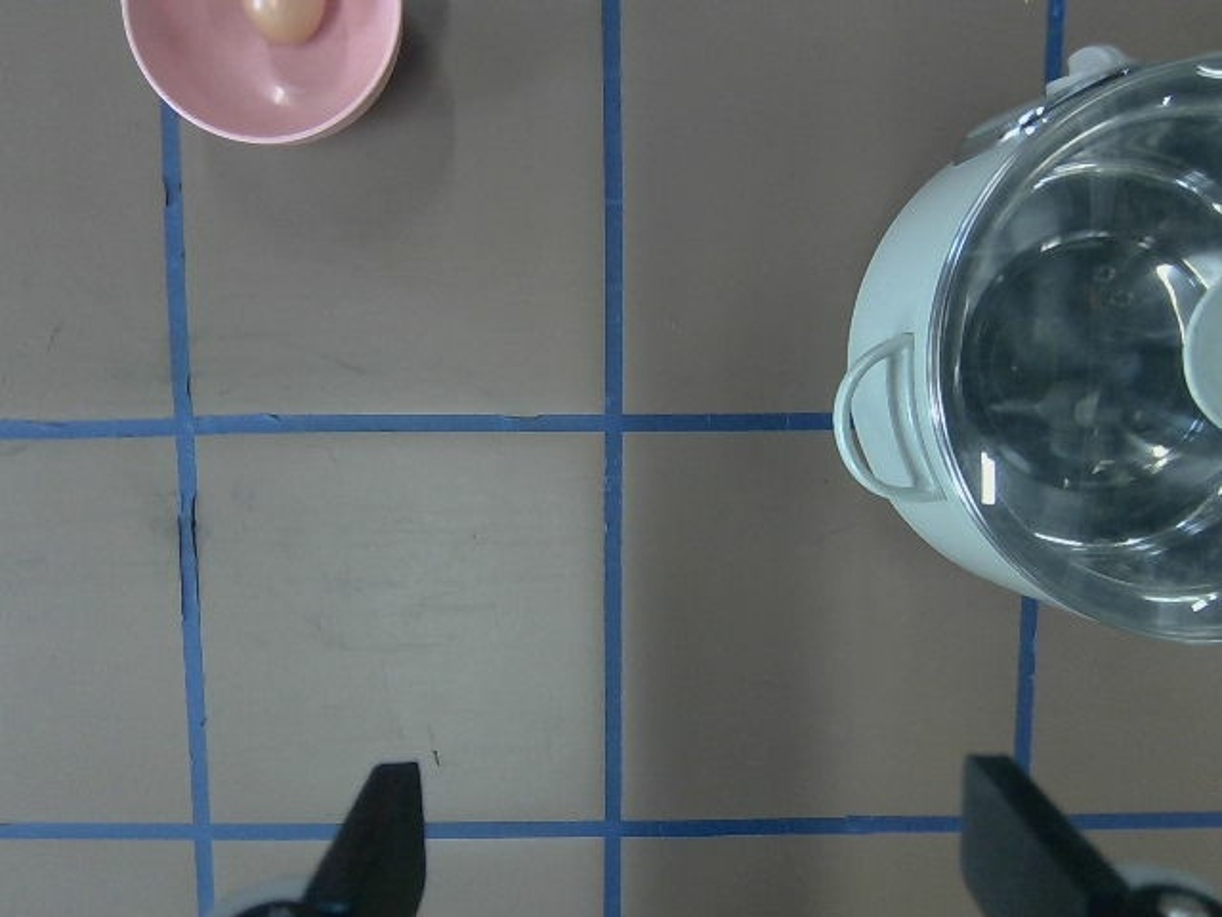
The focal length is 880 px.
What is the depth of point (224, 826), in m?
0.52
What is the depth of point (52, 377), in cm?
49.3
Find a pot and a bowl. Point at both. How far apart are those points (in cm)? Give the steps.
Pot: pixel (900, 306), depth ≈ 40.4 cm
Bowl: pixel (266, 86), depth ≈ 47.4 cm
Gap in the image plane ≈ 34.4 cm
Depth gap = 47.4 - 40.4 = 7.0 cm
Straight-line distance = sqrt(gap in the image plane^2 + depth gap^2) = sqrt(34.4^2 + 7.0^2) = 35.1 cm
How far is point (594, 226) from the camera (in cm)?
49.0
